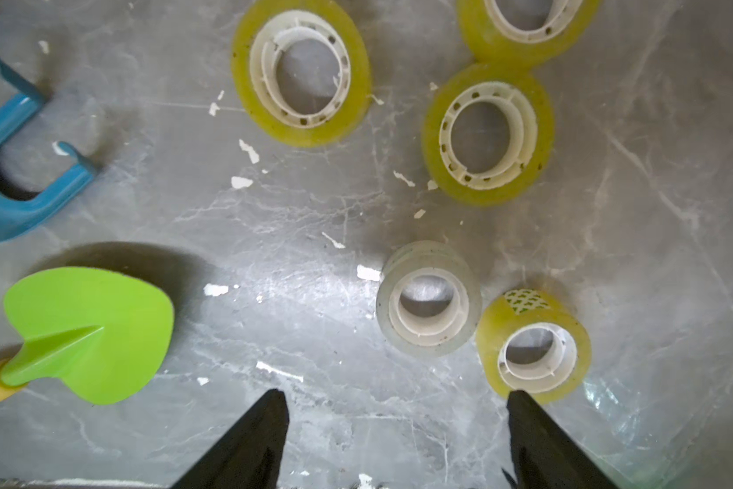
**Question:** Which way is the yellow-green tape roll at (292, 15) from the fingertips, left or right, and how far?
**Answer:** Left by 35mm.

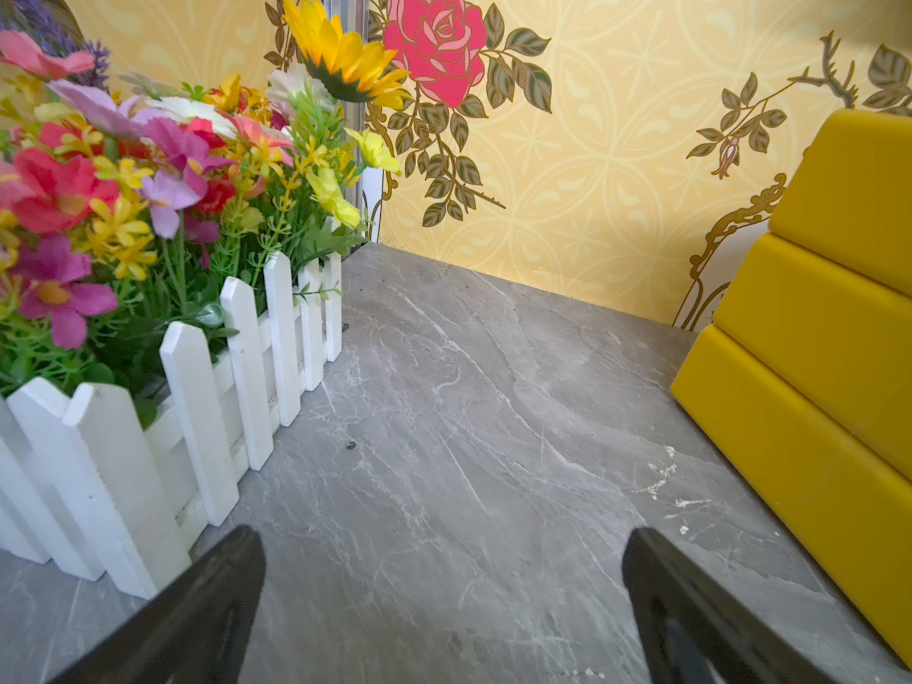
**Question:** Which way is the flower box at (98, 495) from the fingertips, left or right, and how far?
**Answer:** Left by 120mm.

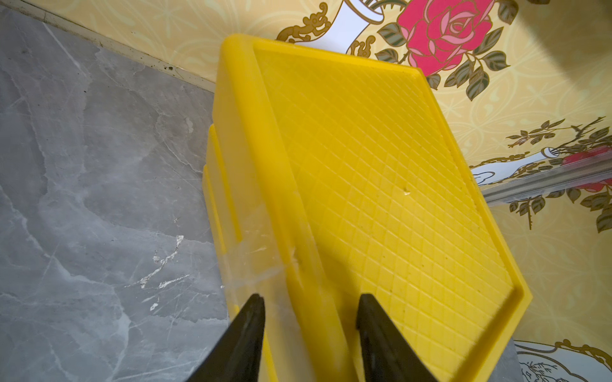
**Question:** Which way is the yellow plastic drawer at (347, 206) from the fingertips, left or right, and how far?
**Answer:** Right by 21mm.

